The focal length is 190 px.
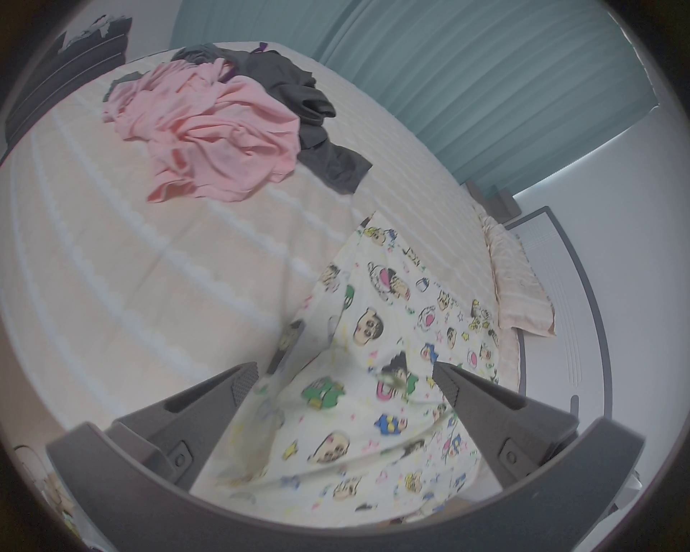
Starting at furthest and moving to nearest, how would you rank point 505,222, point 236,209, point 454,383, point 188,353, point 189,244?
point 505,222 > point 236,209 > point 189,244 > point 188,353 > point 454,383

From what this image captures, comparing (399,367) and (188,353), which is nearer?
(188,353)

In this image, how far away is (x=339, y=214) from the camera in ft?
0.95

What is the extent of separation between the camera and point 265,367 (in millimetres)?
164

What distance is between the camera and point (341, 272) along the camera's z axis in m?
0.25

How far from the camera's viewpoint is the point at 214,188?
18.6 centimetres

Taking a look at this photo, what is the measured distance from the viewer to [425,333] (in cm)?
30.1

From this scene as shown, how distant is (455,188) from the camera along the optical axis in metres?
0.86

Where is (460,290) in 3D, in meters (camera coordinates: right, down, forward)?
(0.304, 0.039, 0.438)

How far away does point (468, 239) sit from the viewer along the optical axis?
63.1 centimetres

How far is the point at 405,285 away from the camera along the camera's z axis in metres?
0.31

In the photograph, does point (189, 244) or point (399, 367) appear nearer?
point (189, 244)

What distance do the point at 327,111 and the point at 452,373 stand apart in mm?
419

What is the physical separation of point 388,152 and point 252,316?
0.59 meters

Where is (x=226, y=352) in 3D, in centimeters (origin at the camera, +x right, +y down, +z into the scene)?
(-11.1, 7.2, 15.0)

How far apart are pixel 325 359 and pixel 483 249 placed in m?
0.86

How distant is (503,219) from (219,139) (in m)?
1.68

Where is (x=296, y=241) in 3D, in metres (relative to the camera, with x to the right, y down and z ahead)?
(-0.061, -0.045, 0.233)

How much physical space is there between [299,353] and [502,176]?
185.4 cm

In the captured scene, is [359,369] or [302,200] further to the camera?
[302,200]

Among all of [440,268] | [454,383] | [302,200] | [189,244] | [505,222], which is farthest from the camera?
[505,222]

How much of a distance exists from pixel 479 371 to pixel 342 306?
40.4cm

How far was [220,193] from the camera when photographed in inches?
7.50
